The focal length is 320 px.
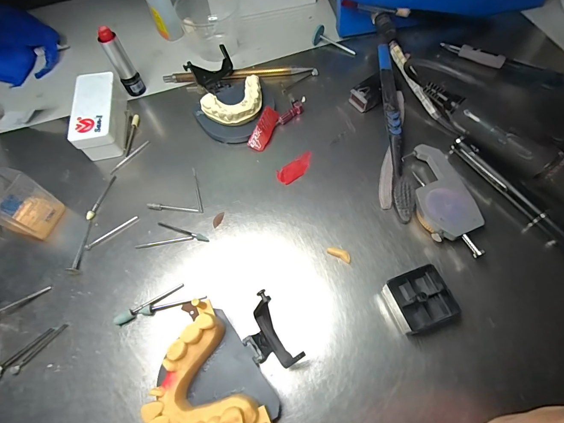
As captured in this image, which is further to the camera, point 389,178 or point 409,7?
point 409,7

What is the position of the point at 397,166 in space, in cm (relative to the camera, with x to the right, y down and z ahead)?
(9.2, -3.6, 25.7)

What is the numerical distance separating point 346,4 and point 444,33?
0.111 meters

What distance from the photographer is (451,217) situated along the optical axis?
22.4 centimetres

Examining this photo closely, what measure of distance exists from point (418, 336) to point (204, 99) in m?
0.242

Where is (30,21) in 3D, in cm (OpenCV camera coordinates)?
(-27.7, -20.9, 35.5)

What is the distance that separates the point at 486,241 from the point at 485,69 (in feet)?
0.601

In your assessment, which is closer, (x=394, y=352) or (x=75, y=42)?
(x=394, y=352)

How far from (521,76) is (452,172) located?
142 mm

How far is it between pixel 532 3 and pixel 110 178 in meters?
0.455

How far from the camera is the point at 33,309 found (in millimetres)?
229

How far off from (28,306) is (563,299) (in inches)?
14.63

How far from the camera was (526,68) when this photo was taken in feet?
0.958

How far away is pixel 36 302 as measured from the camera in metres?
0.231

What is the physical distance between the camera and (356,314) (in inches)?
8.36

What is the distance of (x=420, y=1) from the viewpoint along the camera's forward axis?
12.33 inches

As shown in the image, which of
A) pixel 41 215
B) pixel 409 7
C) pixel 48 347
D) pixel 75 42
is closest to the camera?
pixel 48 347

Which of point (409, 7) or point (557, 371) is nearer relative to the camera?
point (557, 371)

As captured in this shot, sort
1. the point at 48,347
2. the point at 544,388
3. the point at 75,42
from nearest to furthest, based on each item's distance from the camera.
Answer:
the point at 544,388
the point at 48,347
the point at 75,42

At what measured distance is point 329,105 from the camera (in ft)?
0.985

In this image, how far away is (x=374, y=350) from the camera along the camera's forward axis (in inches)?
7.98

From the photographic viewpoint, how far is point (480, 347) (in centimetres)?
20.0

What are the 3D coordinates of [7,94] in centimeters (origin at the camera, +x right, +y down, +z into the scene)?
(-29.4, -12.5, 34.5)
